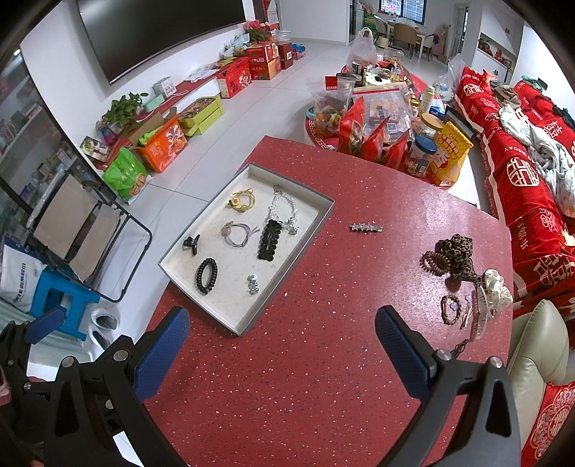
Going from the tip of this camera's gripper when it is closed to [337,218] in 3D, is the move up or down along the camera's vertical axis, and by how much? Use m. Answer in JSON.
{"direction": "up", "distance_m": 0.089}

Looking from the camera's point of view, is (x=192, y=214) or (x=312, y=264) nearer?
(x=312, y=264)

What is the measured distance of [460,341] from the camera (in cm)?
28.6

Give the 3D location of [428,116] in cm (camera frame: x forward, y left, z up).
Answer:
(62.3, -58.7, 51.5)

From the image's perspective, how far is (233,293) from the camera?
36.8 centimetres

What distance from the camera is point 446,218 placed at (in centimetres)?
40.3

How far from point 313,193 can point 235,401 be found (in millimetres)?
402

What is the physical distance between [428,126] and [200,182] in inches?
49.13

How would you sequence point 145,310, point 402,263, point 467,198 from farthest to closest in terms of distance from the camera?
1. point 467,198
2. point 145,310
3. point 402,263

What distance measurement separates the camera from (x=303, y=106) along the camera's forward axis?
1587mm

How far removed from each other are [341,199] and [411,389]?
1.363 feet

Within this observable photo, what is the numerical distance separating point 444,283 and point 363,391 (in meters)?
0.253

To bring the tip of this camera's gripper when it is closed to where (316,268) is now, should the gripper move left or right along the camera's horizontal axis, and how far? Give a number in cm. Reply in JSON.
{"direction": "right", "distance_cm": 5.9}

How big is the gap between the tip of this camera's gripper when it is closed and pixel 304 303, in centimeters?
23.6

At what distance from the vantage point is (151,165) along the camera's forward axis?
1.283 metres

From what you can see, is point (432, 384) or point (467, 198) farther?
point (467, 198)

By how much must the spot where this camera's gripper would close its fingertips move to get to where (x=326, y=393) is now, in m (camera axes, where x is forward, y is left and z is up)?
(0.155, -0.070, -0.195)

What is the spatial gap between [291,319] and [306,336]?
3.6 centimetres

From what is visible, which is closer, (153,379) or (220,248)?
(153,379)

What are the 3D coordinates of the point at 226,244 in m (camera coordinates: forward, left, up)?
(0.410, 0.104, 0.001)

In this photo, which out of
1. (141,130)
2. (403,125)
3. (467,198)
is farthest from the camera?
(141,130)

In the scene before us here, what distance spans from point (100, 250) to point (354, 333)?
1.118m

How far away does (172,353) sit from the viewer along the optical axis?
0.086 m

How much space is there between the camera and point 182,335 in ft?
0.322

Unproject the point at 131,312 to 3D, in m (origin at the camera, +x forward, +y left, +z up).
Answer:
(0.928, 0.790, -0.355)

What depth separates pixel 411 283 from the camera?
13.83 inches

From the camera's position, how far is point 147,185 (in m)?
1.317
